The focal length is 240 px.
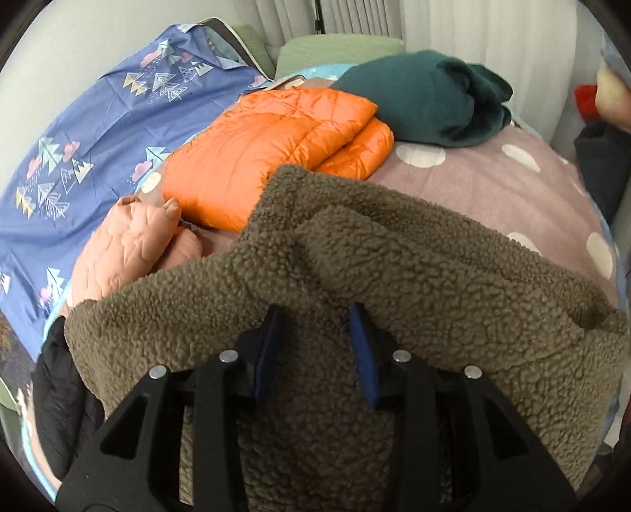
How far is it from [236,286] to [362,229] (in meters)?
0.076

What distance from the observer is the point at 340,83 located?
0.338 m

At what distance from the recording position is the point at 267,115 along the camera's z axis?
27.2 centimetres

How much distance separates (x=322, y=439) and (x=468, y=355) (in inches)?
3.03

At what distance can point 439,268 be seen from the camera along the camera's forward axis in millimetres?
117

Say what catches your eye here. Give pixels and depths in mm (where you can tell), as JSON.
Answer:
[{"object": "pink dotted bed cover", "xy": [493, 177], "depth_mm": 225}, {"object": "peach quilted garment", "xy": [130, 248], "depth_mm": 193}, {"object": "folded dark green garment", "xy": [426, 99], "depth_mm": 234}, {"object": "folded orange puffer jacket", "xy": [276, 150], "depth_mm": 217}, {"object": "black garment", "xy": [59, 402]}, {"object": "brown fleece jacket", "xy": [394, 276], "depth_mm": 121}]

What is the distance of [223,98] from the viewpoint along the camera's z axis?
2.495 feet

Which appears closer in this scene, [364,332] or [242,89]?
[364,332]

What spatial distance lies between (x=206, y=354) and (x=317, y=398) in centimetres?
5.7

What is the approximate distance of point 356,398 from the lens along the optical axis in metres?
0.092

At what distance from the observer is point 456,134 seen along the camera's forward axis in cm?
25.3

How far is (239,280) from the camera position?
128mm

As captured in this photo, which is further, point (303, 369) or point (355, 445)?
point (303, 369)

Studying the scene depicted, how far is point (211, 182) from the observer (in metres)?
0.251

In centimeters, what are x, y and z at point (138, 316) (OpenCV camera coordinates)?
(-10.4, 3.8, 11.3)

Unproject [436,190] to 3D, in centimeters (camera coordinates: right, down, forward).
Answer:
(13.1, -6.7, 23.6)

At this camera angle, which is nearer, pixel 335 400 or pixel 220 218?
pixel 335 400

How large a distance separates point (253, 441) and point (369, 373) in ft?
0.192
